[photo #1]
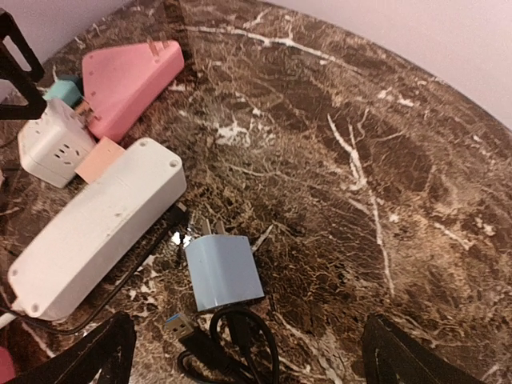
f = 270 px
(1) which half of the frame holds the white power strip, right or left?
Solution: left
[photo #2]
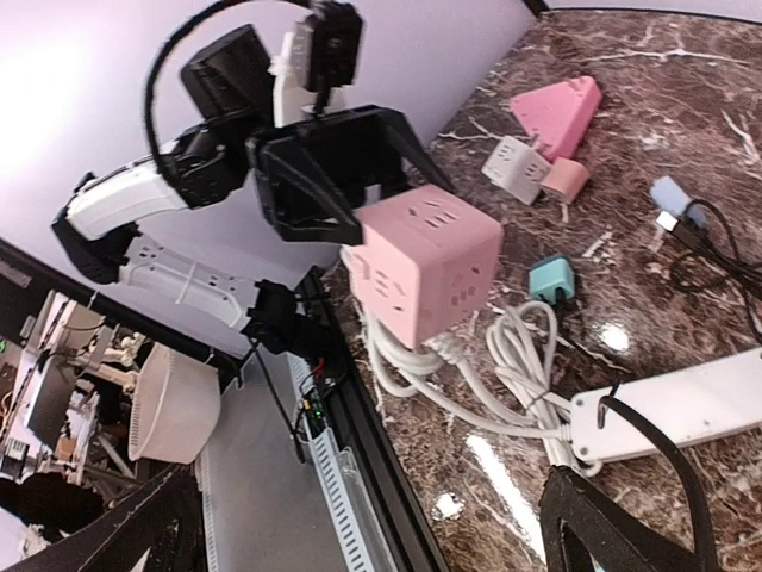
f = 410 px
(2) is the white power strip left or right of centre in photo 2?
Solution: right
